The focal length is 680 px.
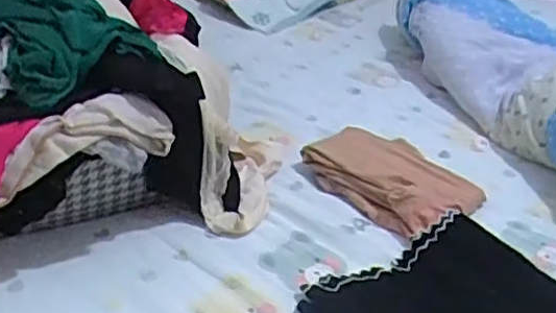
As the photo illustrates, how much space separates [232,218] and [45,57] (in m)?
0.306

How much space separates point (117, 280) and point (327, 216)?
12.07 inches

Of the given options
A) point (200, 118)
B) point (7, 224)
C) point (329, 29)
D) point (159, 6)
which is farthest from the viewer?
point (329, 29)

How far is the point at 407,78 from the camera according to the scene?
139.1 centimetres

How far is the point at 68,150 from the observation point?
0.751 meters

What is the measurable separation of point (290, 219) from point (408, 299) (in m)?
0.213

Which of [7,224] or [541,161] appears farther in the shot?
[541,161]

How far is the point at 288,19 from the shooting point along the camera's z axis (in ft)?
5.204

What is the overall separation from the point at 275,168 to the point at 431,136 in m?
0.300

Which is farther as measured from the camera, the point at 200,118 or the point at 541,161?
the point at 541,161

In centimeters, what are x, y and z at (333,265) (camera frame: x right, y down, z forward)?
(7.0, 13.8, 86.0)

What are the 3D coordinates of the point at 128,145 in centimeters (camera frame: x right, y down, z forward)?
(-17.1, -1.3, 78.7)

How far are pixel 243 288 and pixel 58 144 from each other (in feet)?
0.876

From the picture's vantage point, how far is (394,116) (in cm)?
122.7

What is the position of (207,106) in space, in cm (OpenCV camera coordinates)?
(-9.1, -6.3, 87.5)

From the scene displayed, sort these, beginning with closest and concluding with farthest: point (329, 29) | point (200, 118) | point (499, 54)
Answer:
point (200, 118) → point (499, 54) → point (329, 29)

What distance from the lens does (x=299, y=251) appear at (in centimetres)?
88.7

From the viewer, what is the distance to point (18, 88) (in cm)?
79.2

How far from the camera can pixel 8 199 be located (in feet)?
2.406

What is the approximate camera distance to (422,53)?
1.376 meters

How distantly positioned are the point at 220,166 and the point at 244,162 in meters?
0.104

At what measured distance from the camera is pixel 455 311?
0.794m
